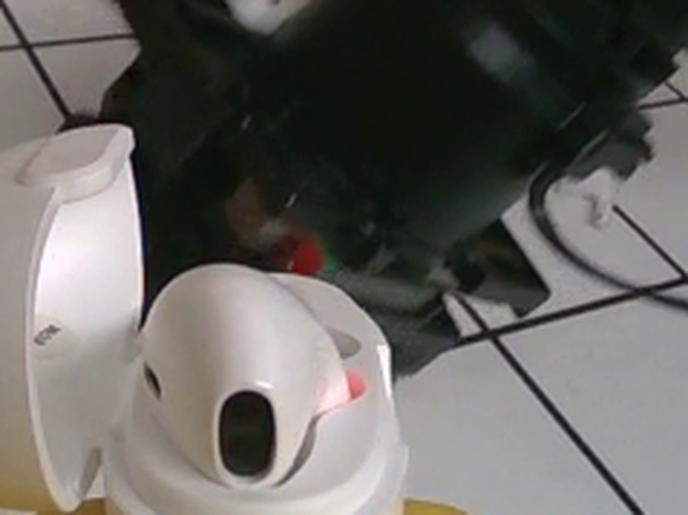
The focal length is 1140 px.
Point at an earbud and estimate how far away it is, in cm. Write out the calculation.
Position in the image: (240, 366)
Opposite edges: (161, 297), (303, 440)
Apparent span = sqrt((303 - 161)^2 + (440 - 297)^2) = 202 px
Real span ≈ 1.3 cm
Depth = focal length * real span / apparent span = 1140 * 1.3 / 202 = 7.3 cm
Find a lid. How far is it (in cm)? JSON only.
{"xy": [4, 300], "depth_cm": 7.0}
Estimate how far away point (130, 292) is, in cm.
9.5
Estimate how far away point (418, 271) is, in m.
0.21
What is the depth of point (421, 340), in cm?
23.1
